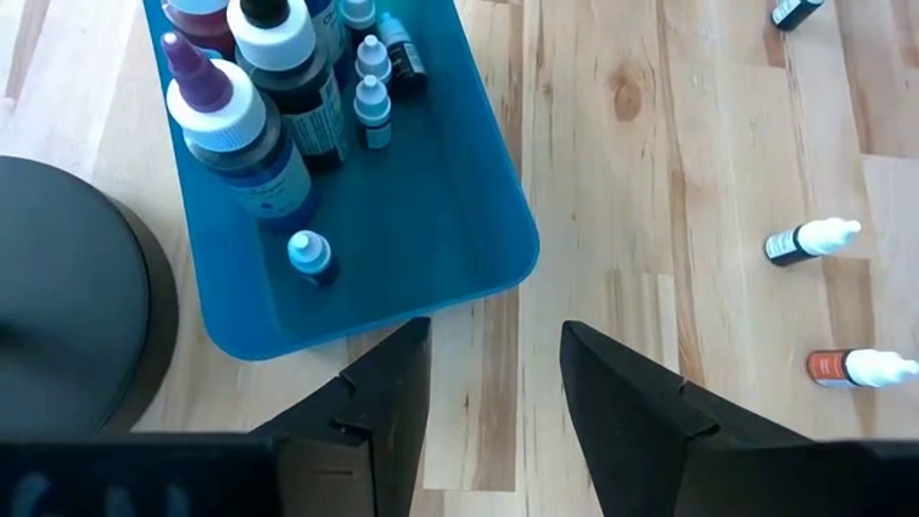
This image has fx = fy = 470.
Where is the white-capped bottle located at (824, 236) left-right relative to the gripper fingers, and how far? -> right 0.174 metres
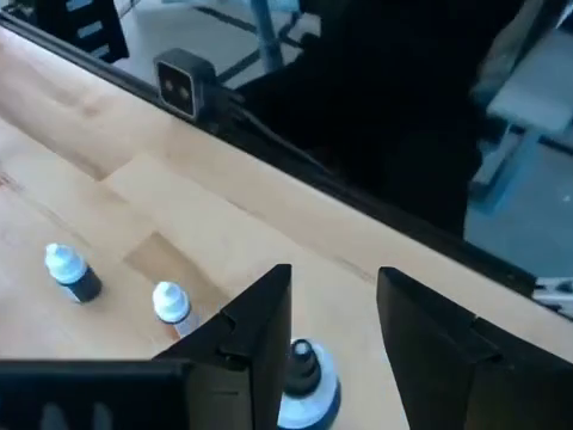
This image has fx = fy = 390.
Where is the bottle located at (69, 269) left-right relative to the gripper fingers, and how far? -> left 0.146 metres
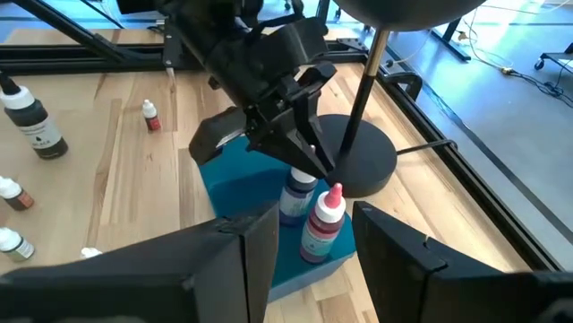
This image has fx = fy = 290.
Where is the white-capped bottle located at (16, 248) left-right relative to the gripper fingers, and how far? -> left 0.282 metres
